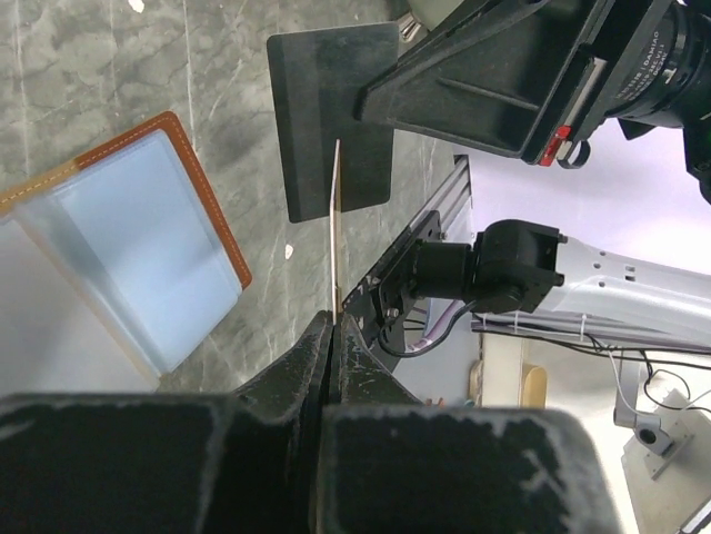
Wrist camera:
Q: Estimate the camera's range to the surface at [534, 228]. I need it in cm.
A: 42.4 cm or so.
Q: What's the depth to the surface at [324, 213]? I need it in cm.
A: Its depth is about 21.3 cm.
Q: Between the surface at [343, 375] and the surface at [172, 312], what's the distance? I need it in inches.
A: About 5.6 in apart.
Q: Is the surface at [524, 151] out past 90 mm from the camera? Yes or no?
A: Yes
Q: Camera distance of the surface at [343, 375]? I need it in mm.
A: It's 90 mm away.
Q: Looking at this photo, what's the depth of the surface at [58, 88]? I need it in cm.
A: I'd say 16.5 cm.
